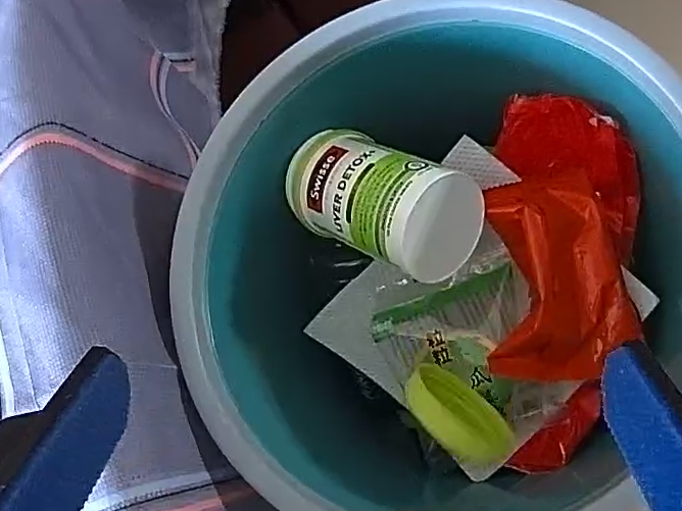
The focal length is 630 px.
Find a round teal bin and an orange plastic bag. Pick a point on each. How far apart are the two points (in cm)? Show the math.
Round teal bin: pixel (424, 69), depth ≈ 29.4 cm
Orange plastic bag: pixel (548, 221), depth ≈ 27.5 cm
Offset across the image ≈ 9.0 cm
Depth offset = 29.4 − 27.5 = 1.9 cm
Total distance = √(offset across the image² + depth offset²) = √(9.0² + 1.9²) = 9.2 cm
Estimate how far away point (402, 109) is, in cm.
31.3
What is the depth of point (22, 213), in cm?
23.2
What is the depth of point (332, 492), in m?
0.23
